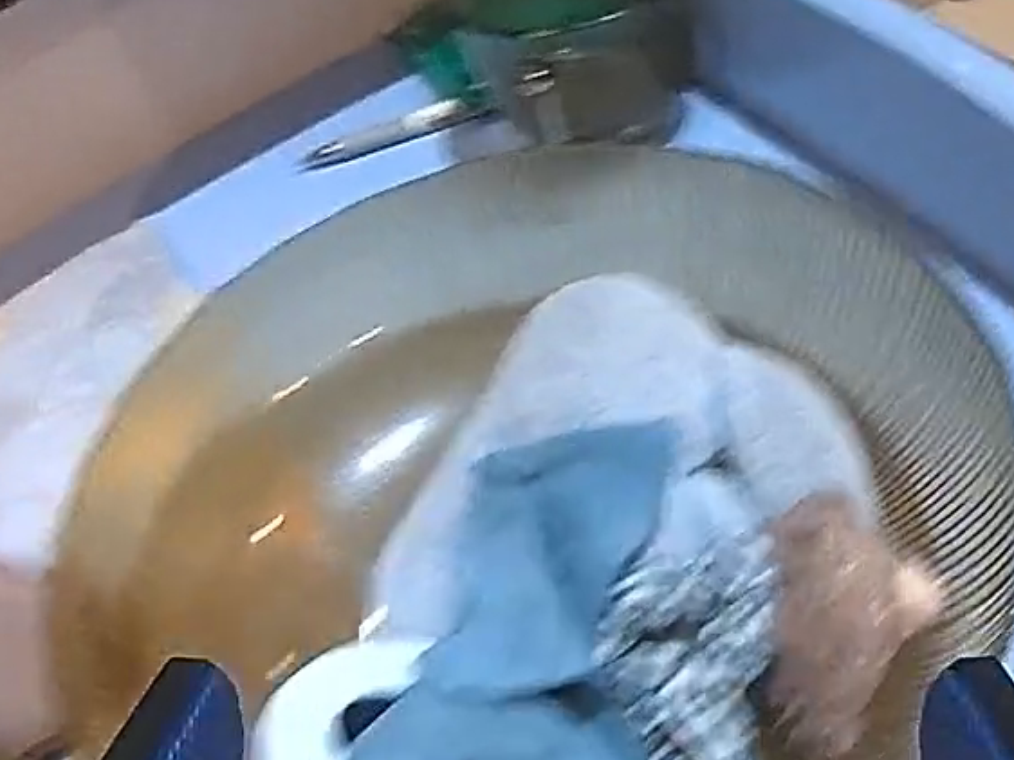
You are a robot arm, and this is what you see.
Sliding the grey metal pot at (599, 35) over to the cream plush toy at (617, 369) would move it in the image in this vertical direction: down.
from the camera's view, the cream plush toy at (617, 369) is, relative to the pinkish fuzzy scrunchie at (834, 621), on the left.
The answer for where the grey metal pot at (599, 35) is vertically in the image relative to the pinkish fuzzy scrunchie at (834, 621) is up.
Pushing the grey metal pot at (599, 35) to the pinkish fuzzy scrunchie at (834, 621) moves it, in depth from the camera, closer
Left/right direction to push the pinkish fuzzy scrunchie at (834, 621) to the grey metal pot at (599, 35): left.
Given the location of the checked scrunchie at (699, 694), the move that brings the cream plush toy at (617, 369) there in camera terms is 2 cm to the right, 8 cm down and 6 cm back.
